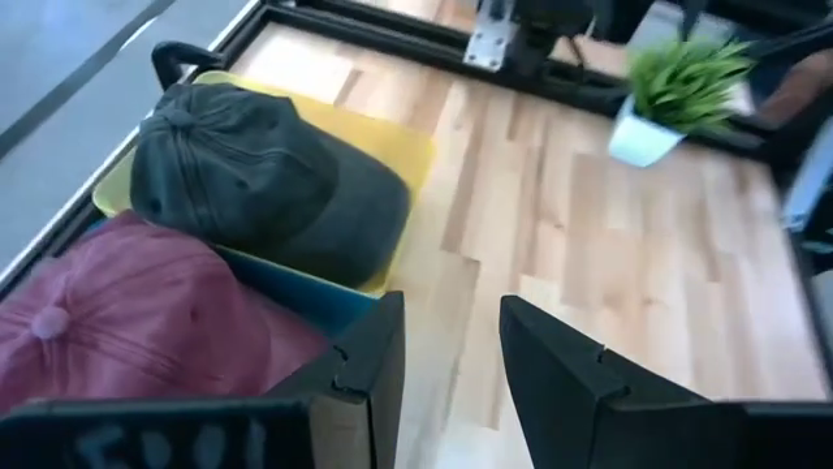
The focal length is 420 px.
Compared with the fingertips, the yellow bin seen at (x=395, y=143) sits off to the side by 0.04 metres to the left.
To be level with the yellow bin, the gripper must still advance 0.40 metres.
The lateral shift required before the jaws line up with the cap seen at (x=296, y=196) is 0.10 metres to the left.
The axial distance from the jaws to the cap seen at (x=296, y=196) is 0.21 metres.
